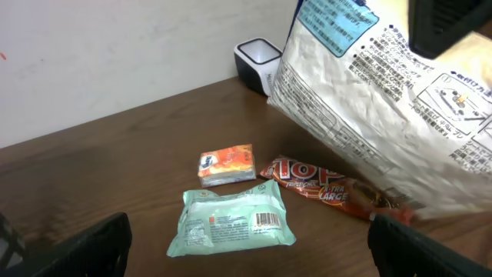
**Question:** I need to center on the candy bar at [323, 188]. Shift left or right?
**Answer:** Right

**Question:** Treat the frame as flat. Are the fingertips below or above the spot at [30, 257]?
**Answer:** Above

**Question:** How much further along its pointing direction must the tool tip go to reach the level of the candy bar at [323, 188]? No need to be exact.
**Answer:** 17 cm

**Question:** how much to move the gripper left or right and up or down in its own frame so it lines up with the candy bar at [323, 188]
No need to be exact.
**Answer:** Right: 9 cm, then down: 11 cm

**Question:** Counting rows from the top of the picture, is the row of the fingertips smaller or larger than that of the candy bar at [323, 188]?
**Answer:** Larger

